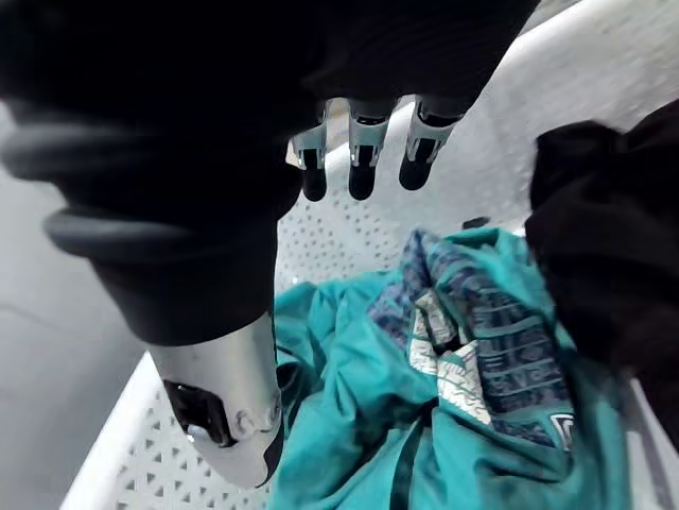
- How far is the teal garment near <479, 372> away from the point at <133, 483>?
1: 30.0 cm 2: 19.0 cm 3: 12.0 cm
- 2
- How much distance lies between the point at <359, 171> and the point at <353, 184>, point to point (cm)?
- 0.8 cm.
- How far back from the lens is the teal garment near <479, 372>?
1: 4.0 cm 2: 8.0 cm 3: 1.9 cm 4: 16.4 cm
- 4
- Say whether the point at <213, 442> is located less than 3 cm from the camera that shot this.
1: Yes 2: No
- 2
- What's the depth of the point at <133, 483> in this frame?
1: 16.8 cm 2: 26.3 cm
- 1
